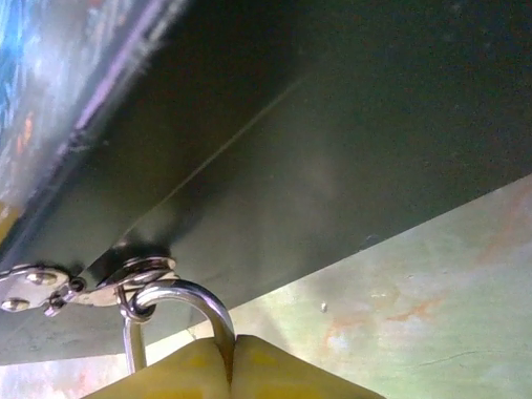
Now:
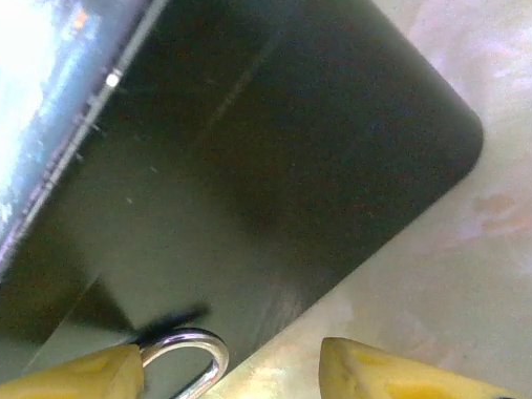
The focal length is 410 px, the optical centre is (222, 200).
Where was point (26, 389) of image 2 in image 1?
on the gripper
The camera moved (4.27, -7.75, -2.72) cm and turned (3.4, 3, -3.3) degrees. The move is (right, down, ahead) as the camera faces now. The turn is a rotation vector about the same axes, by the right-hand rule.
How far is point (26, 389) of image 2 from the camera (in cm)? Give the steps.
In image 1: it moves with the camera, so can't triangulate
Depth by eye ≈ 7.1 cm
